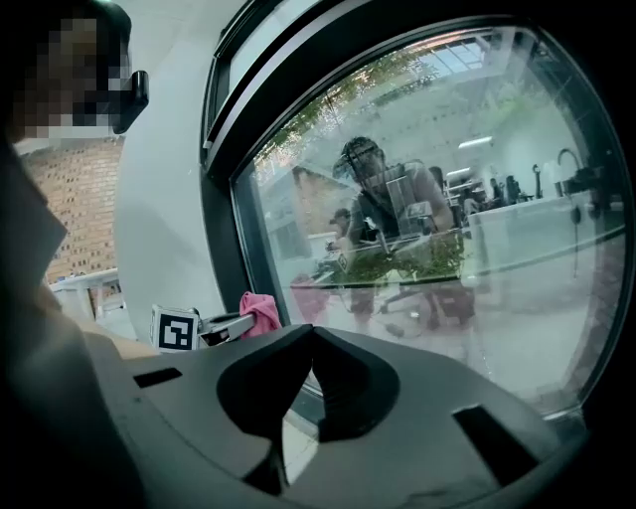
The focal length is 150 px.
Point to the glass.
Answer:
(448,199)

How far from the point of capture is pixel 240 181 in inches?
18.00

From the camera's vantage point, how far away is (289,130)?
303 mm

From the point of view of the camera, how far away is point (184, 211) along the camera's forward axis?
35.8 cm

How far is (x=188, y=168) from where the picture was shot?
0.364 meters

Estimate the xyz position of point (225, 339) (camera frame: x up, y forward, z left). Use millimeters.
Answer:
(-167, 234, 172)

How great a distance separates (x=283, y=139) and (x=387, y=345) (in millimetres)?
440

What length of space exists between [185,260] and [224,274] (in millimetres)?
125

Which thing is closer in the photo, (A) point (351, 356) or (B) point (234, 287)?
(A) point (351, 356)

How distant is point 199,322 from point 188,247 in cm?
27.4

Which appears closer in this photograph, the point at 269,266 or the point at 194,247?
the point at 194,247

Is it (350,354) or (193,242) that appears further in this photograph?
(193,242)

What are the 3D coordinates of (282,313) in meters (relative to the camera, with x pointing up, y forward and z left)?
(-0.236, 0.536, 0.126)

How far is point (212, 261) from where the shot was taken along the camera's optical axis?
16.02 inches

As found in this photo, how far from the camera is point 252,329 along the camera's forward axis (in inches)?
11.45

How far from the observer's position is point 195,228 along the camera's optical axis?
382 mm

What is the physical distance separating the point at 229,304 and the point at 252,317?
0.634ft

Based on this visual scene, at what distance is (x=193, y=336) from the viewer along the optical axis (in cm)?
17.7
